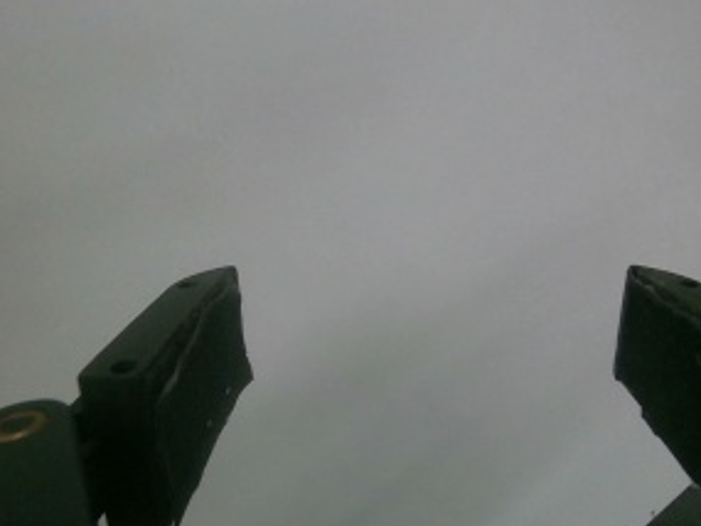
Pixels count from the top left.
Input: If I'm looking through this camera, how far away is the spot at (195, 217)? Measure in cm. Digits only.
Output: 20.4
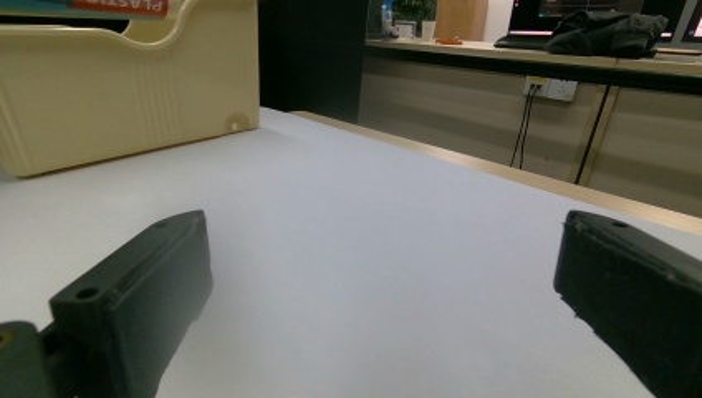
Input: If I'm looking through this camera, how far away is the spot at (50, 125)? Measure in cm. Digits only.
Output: 39.5
